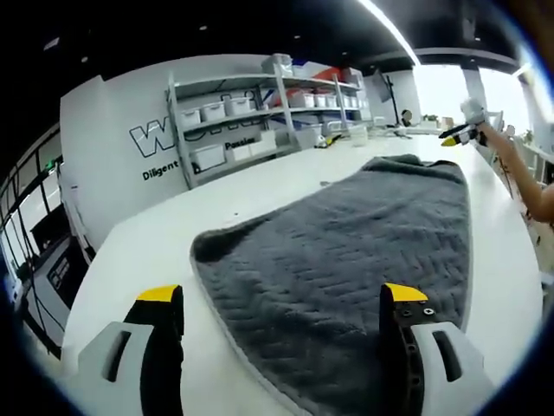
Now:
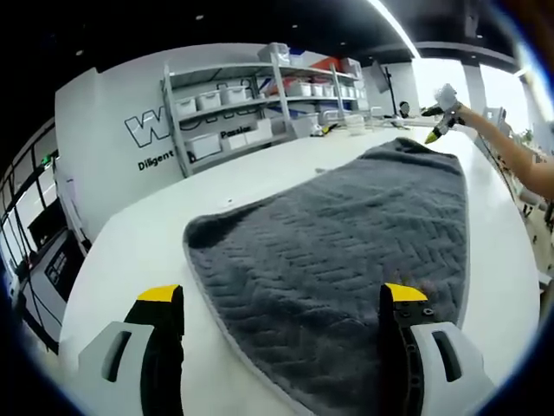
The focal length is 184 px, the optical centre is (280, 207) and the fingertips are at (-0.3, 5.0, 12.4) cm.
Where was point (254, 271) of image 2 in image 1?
[261, 285]
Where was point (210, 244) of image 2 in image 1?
[217, 258]
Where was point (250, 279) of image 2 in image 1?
[257, 293]
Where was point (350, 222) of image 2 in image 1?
[355, 235]
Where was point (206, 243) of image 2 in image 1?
[213, 257]
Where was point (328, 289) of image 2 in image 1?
[334, 302]
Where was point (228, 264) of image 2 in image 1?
[235, 278]
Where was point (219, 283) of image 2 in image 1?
[226, 296]
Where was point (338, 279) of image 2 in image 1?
[344, 292]
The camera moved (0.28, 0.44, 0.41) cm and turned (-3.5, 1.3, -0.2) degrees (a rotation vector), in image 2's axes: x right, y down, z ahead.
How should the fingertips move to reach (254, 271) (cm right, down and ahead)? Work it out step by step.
In image 1: (261, 285)
Lens distortion: small
Corrected for the turn = (261, 285) rotated by (3.5, -1.3, 0.2) degrees = (257, 272)
Parallax in x = 257 - 254 = 3 px, too small to triangulate
Depth ≈ 18.6 cm
Right of the camera ≈ -2.8 cm
Down from the camera ≈ 6.9 cm
From the fingertips = (right, down, depth) - fingertips = (-2.8, 6.9, 18.6) - (-0.3, 5.0, 12.4) = (-2.5, 1.9, 6.2) cm
If I closed now, would that point be between the fingertips? no
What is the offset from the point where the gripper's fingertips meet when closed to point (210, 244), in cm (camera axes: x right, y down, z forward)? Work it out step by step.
In image 1: (217, 258)
Lens distortion: small
Corrected for the turn = (217, 258) rotated by (3.5, -1.3, 0.2) degrees = (213, 246)
Parallax in x = 213 - 210 = 3 px, too small to triangulate
Depth ≈ 24.2 cm
Right of the camera ≈ -9.8 cm
Down from the camera ≈ 5.3 cm
From the fingertips = (right, down, depth) - fingertips = (-9.8, 5.3, 24.2) - (-0.3, 5.0, 12.4) = (-9.5, 0.3, 11.8) cm
If I closed now, would that point be between the fingertips? no
